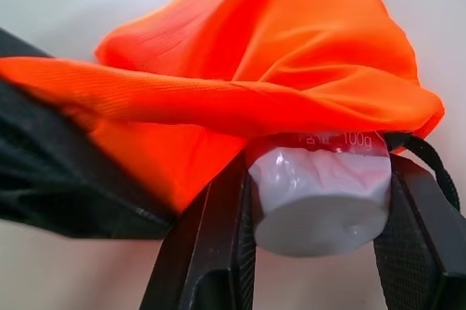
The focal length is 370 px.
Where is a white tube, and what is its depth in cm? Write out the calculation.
Position in the image: (318, 184)
Edge pixels: (259, 195), (388, 195)
Size in pixels = 388 - 259 = 129 px
True size ≈ 2.6 cm
Depth = focal length × true size / size in pixels = 370 × 2.6 / 129 = 7.5 cm
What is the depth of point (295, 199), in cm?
6.9
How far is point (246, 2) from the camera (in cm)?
11.7
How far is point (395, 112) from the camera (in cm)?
8.1
